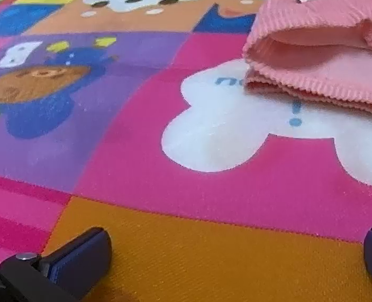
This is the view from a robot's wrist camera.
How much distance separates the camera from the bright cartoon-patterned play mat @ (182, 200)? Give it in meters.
0.170 m.
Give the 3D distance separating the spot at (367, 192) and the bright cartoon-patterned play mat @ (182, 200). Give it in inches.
3.2 in.
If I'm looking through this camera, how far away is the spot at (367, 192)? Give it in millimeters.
161 mm.
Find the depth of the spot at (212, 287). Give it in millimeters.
138 mm.
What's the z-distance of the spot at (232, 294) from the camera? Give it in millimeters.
134 mm.
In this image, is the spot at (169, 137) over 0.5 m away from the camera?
No.
